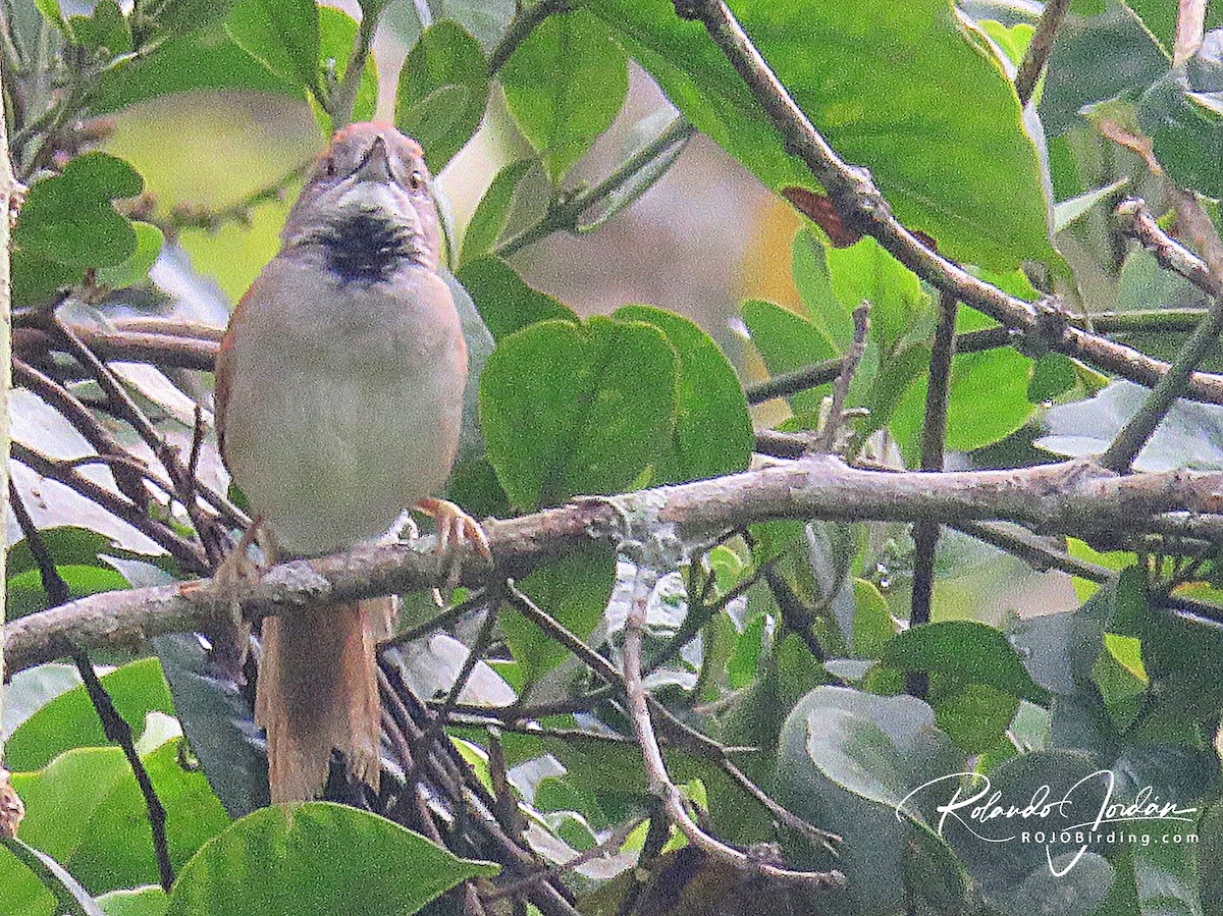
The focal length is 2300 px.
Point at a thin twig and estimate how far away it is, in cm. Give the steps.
Position in the image: (998, 339)
Edges: (745, 390), (1204, 310)
Span in the image = √((1204 − 745)² + (390 − 310)²) = 466 px
Real span ≈ 10.3 cm
Distance = focal length × real span ÷ span in the image = 2300 × 10.3 ÷ 466 = 50.8 cm
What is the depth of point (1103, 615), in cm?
43.6
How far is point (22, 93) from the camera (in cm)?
51.0
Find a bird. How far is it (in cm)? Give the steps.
Position in the image: (342, 431)
Edges: (308, 798), (367, 122)
Span in the image = √((367 − 308)² + (798 − 122)²) = 679 px
Real span ≈ 16.1 cm
Distance = focal length × real span ÷ span in the image = 2300 × 16.1 ÷ 679 = 54.5 cm
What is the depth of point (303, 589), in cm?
44.6
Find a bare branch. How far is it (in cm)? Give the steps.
Position in the image: (660, 765)
Edges: (634, 578), (805, 887)
Span in the image = √((805 − 634)² + (887 − 578)²) = 353 px
Real span ≈ 6.1 cm
Distance = focal length × real span ÷ span in the image = 2300 × 6.1 ÷ 353 = 39.7 cm
